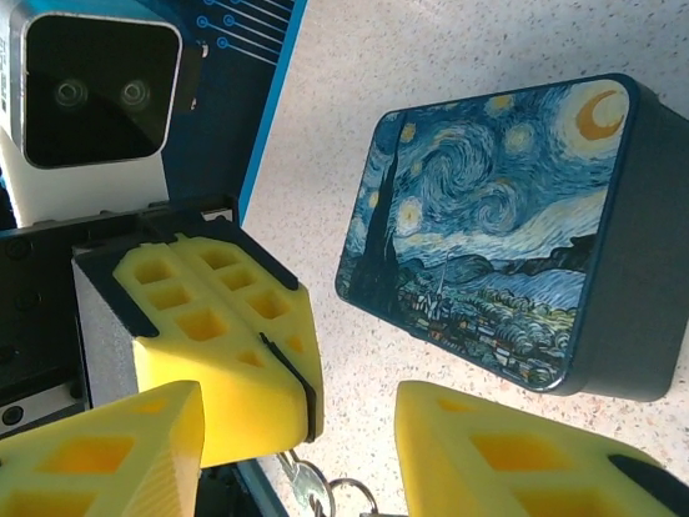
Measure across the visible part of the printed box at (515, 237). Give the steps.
True size ≈ 13.0 cm
Endpoints: (505, 378), (527, 88)
Size in the image = √((527 − 505)² + (378 − 88)²) = 291 px
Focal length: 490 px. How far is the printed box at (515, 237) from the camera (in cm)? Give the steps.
Distance from the camera = focal length × true size ÷ size in the image = 490 × 13.0 ÷ 291 = 21.9 cm
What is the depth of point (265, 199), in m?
0.692
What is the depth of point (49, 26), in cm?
11.7
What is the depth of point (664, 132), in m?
0.186
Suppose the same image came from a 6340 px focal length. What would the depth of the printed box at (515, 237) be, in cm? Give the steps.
Distance from the camera = focal length × true size ÷ size in the image = 6340 × 13.0 ÷ 291 = 283.2 cm
